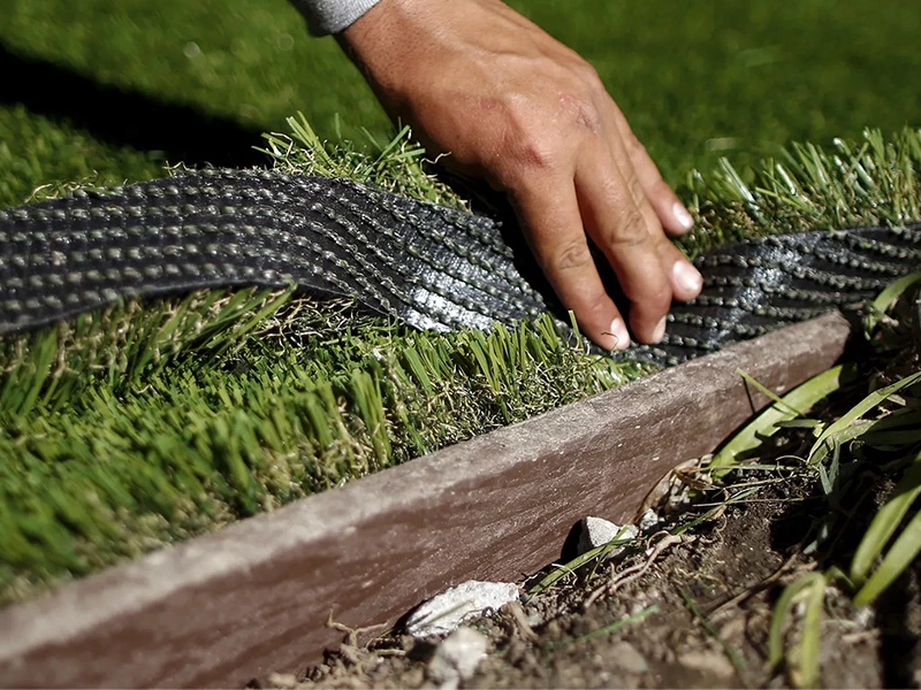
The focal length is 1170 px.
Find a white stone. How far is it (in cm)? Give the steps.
Location: (459, 606)
Edges: (406, 627), (516, 584)
Apparent size = sqrt((516 - 406)**2 + (627 - 584)**2) = 118 px
Physical size ~ 5.0 cm
Depth = focal length * physical size / apparent size = 1170 * 5.0 / 118 = 49.6 cm
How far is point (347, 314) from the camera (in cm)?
56.2
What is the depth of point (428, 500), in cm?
47.5
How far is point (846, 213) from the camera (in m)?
0.645
